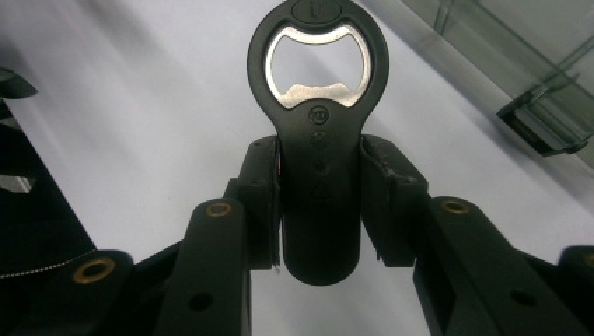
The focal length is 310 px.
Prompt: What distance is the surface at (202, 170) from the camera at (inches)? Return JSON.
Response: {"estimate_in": 7.3}

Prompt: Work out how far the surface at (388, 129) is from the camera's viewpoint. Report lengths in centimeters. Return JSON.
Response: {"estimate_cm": 15.2}

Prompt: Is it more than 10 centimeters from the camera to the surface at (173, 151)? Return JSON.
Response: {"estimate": true}

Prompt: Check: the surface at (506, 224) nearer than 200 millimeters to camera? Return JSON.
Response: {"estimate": true}

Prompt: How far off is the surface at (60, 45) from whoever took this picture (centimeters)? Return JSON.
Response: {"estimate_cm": 22.5}

